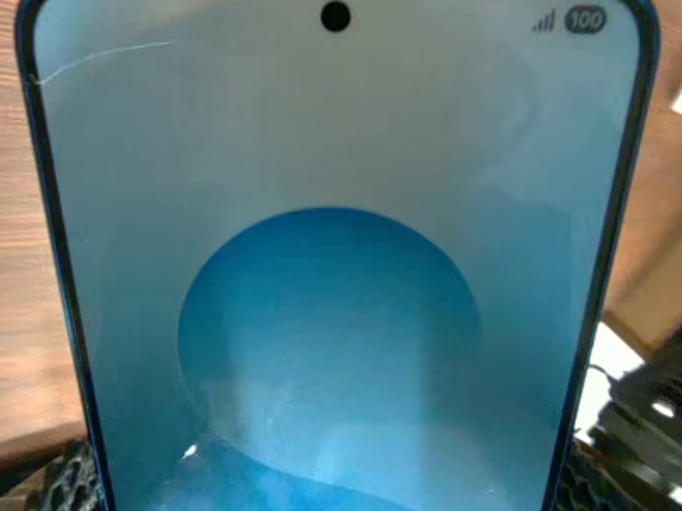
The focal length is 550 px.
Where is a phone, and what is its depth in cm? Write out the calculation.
Position in the image: (335, 146)
Edges: (60, 275), (606, 275)
Apparent size = 606 - 60 = 546 px
Actual size ≈ 7.7 cm
Depth = focal length · actual size / apparent size = 550 · 7.7 / 546 = 7.8 cm
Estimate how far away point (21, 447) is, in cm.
29.2
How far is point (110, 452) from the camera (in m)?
0.088
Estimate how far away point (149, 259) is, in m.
0.076
